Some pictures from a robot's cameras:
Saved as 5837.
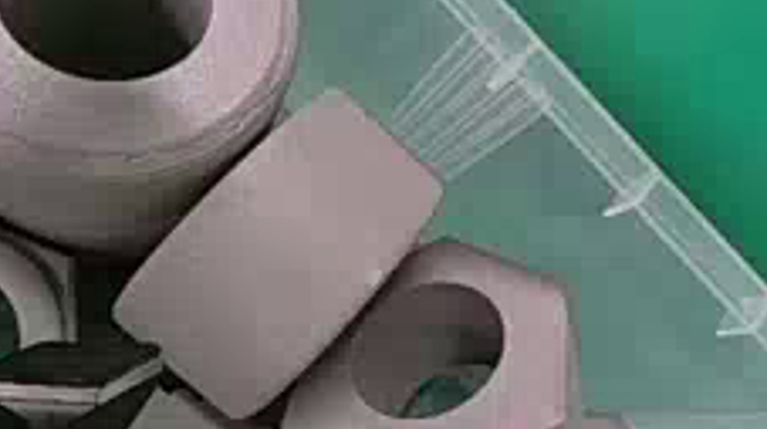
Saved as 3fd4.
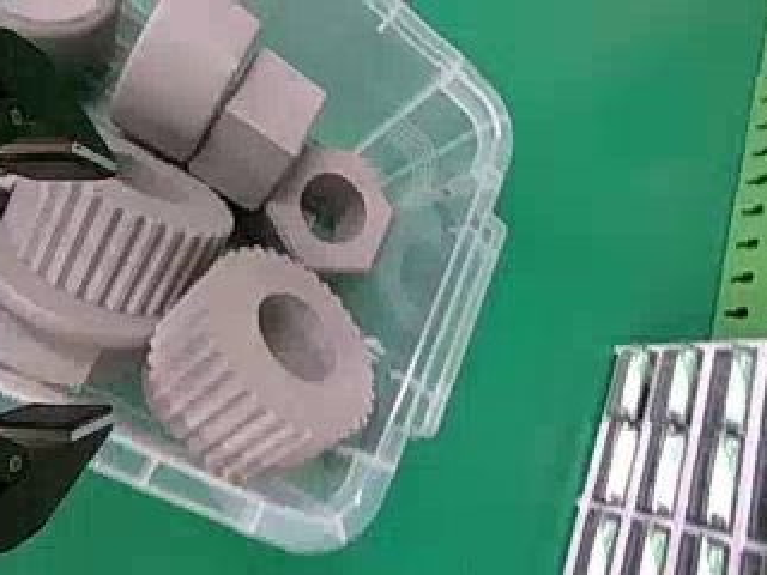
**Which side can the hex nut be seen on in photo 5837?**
right

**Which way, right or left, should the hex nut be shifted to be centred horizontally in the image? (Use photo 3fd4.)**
right

